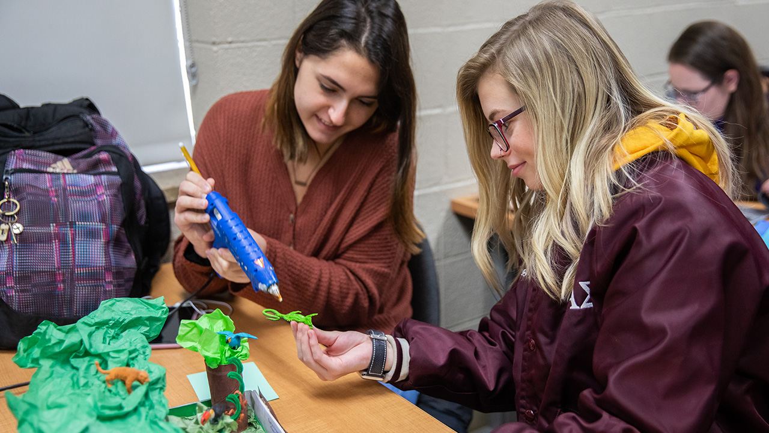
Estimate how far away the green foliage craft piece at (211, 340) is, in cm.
80.2
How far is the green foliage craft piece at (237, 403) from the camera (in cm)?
78.5
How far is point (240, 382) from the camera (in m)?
0.815
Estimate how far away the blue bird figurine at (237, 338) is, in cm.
81.2
